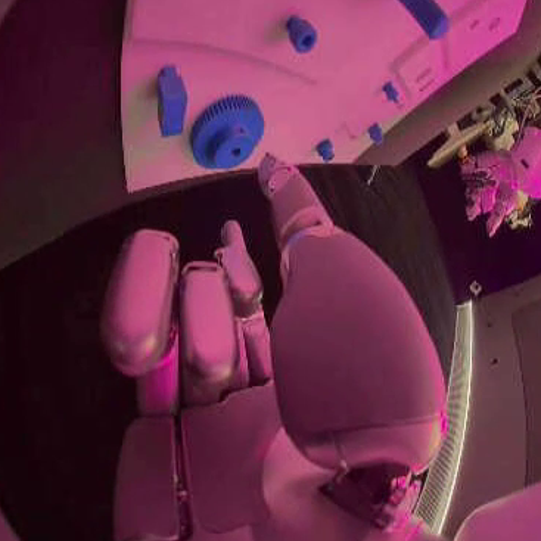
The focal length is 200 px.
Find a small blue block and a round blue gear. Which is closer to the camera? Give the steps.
Small blue block: pixel (170, 87), depth ≈ 7.3 cm
Round blue gear: pixel (227, 131), depth ≈ 12.8 cm
Compare the depths: 7.3 < 12.8
Closer to the camera: small blue block
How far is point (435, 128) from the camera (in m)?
0.418
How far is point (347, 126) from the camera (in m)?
0.231
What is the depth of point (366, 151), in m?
0.364
